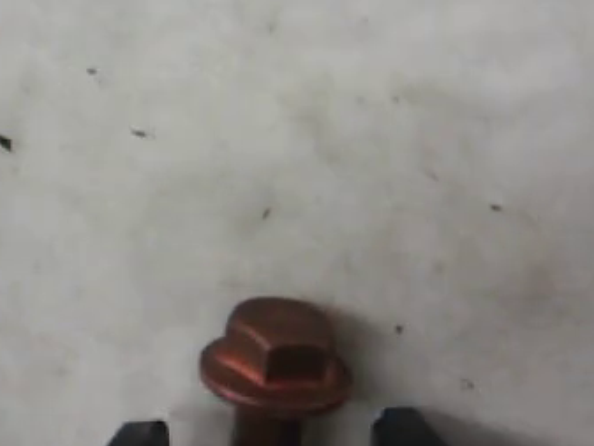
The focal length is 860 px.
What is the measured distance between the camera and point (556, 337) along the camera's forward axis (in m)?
0.109

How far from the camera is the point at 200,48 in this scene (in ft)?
0.388

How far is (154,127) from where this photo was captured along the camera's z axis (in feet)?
0.401

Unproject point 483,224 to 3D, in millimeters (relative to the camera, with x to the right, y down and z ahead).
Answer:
(23, 0, 109)

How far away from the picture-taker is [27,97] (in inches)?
5.02

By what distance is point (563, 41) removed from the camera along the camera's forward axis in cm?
10.4

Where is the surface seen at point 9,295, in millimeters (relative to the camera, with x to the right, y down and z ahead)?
(-45, 11, 134)

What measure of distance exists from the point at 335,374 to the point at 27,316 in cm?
5.4

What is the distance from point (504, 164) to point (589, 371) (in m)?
0.027

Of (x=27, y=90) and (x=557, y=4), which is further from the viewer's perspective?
(x=27, y=90)

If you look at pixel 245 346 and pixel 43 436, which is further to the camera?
pixel 43 436

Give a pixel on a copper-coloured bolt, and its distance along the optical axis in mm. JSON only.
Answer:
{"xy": [274, 360], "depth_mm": 103}

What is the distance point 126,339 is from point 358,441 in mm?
38

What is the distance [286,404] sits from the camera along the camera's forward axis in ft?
0.341

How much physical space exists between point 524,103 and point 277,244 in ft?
0.122

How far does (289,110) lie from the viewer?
11.5 cm

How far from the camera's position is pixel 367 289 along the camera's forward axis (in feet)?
0.379
